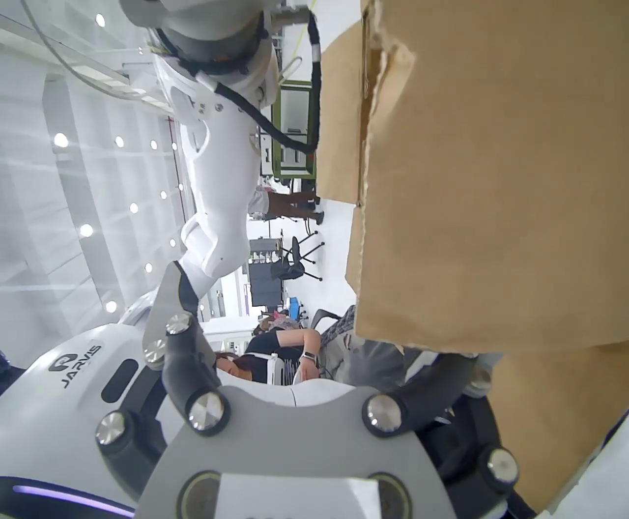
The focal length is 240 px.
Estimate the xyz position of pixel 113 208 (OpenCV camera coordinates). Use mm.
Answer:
(-3611, -807, 4186)

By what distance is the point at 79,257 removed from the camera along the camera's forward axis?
351.4 centimetres

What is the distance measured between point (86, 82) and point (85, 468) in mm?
5637

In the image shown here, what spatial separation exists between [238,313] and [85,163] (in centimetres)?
415.3

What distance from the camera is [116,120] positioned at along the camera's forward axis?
166.34 inches

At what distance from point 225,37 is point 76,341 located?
1.521ft

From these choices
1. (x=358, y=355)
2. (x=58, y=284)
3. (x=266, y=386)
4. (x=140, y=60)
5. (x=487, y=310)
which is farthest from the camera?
(x=140, y=60)

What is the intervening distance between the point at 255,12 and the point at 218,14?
0.062 ft

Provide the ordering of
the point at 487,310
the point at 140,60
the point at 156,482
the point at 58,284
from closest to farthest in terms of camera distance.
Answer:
the point at 156,482 → the point at 487,310 → the point at 58,284 → the point at 140,60

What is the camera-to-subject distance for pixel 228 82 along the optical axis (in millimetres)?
142

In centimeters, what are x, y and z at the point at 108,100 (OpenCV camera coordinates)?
(-369.7, -282.2, 402.1)

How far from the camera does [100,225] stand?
3929mm

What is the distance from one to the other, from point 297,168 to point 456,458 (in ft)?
7.368

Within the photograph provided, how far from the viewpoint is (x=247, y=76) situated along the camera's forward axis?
14.6 cm

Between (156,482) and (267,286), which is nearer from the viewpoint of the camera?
(156,482)

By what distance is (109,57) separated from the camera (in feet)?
12.004

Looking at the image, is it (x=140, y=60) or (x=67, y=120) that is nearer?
(x=67, y=120)

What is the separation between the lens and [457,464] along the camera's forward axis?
0.203 ft

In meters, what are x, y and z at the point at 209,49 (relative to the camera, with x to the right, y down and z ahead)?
(-0.051, -0.105, 0.114)

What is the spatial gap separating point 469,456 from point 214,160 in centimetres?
23.0

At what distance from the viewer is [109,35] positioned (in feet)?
12.018

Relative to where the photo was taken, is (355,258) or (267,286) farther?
(267,286)

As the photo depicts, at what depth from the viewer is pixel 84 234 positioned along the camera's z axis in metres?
3.622
